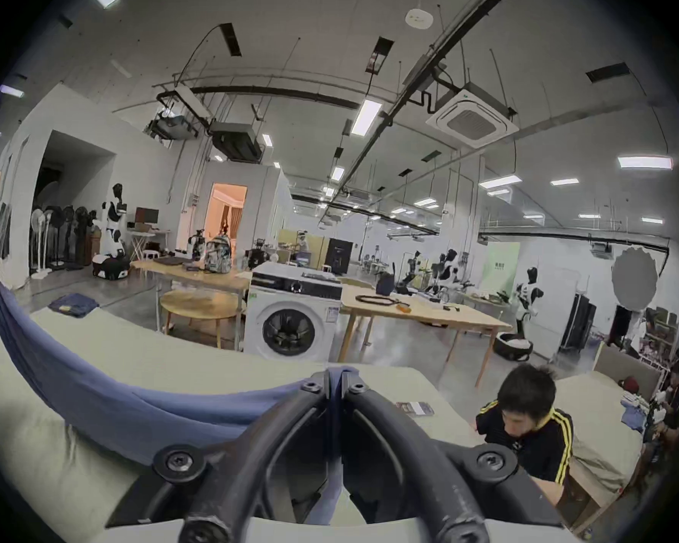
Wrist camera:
Q: What depth does the camera see the point at <455, 179> at? (in m) Roughly is fine. Answer in a sentence.
A: The distance from the camera to the point at <455, 179> is 6.0 m.
Q: What depth does the camera see the point at <308, 179> at? (in m) Roughly is fine. Answer in a sentence.
A: The distance from the camera to the point at <308, 179> is 8.3 m.
Q: What depth does the camera see the point at <428, 417> at? (in m) Roughly is fine. Answer in a sentence.
A: The distance from the camera to the point at <428, 417> is 0.6 m.
Q: What depth does the camera see the point at <442, 379> at? (in m) Roughly is fine. Answer in a sentence.
A: The distance from the camera to the point at <442, 379> is 2.0 m.
